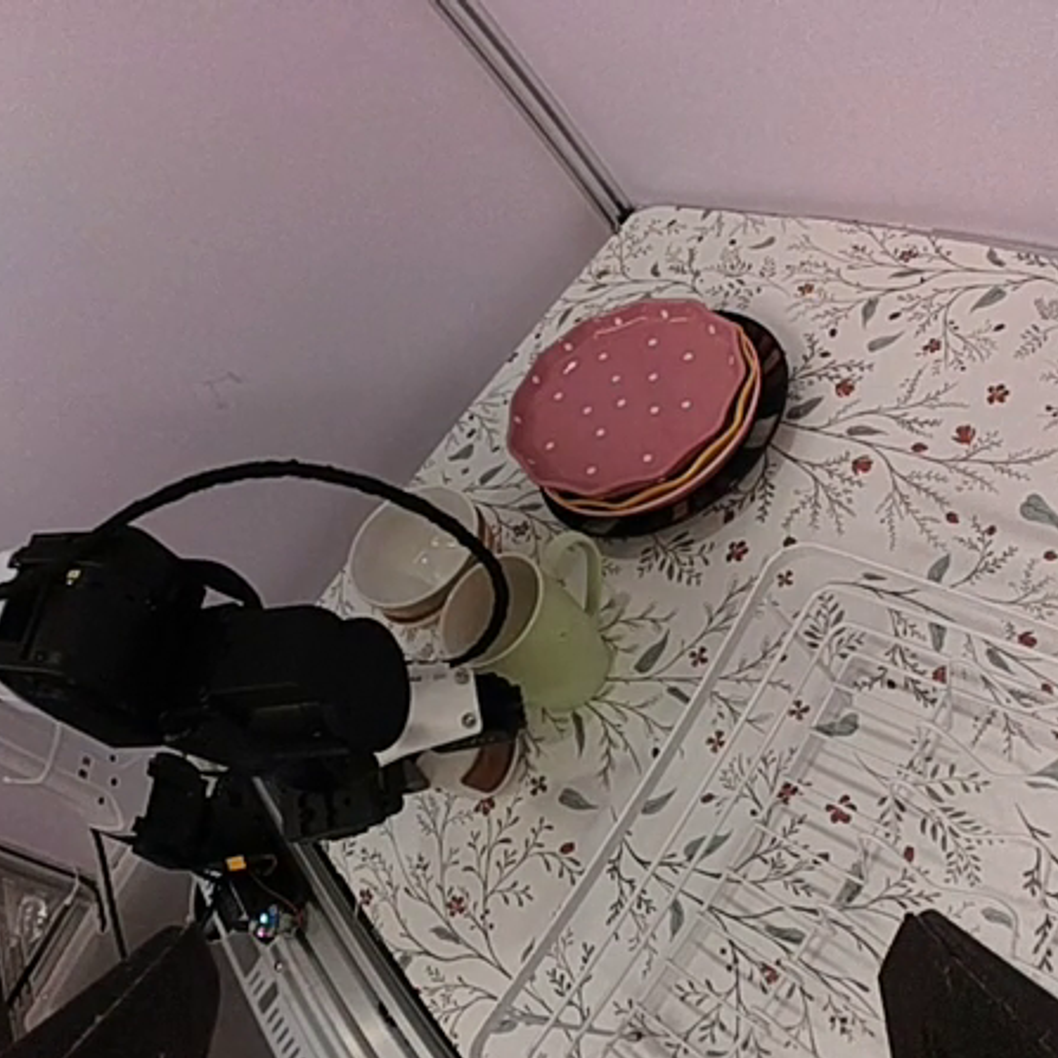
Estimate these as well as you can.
**Question:** The dish rack at column 895, row 746 stays put; if you carried the maroon dotted plate at column 626, row 396 there, would you move it right or left across the image?
**Answer:** right

**Question:** The maroon dotted plate at column 626, row 396 is the target. Does the dish rack at column 895, row 746 need to go farther from the camera or closer to it to reach it? Answer with one word.
**Answer:** farther

**Question:** Does the maroon dotted plate at column 626, row 396 have a width larger than 80 millimeters? Return a boolean.
**Answer:** true

